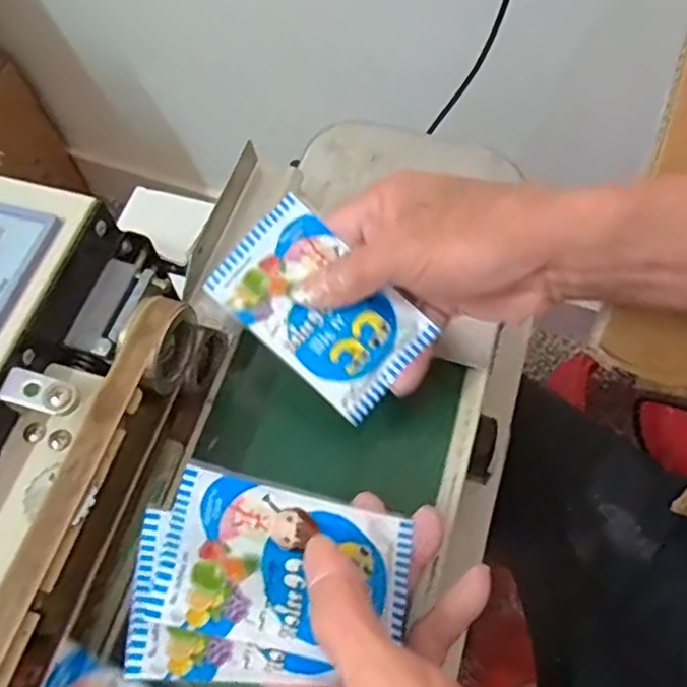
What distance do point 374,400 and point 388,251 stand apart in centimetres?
8.1

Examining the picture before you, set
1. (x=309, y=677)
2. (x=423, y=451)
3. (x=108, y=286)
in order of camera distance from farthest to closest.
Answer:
(x=423, y=451) → (x=108, y=286) → (x=309, y=677)

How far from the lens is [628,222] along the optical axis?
0.284m

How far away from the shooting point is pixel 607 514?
1.770 ft

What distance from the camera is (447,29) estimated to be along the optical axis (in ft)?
3.341

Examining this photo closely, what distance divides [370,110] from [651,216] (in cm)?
95.4

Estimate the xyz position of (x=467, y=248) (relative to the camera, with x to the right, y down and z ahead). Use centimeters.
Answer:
(5.3, -4.1, 28.7)

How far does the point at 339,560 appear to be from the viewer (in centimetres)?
26.2

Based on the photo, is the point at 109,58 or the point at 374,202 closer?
the point at 374,202

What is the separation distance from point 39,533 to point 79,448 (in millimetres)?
39

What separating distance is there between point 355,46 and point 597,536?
86.4cm

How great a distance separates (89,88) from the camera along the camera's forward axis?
48.69 inches

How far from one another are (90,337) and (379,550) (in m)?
0.174

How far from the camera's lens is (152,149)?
135.1 centimetres

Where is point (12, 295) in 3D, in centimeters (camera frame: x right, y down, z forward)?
(-15.2, -2.2, 30.7)

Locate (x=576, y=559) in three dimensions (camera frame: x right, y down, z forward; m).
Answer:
(0.189, 0.175, 0.543)

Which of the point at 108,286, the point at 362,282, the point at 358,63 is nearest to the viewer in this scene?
the point at 362,282

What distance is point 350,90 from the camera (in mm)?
1162

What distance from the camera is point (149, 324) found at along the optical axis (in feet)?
1.092

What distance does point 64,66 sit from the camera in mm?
1201

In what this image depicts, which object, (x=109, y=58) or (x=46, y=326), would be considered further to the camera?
(x=109, y=58)

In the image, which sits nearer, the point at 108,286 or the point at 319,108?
the point at 108,286

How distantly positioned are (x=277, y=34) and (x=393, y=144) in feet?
2.545
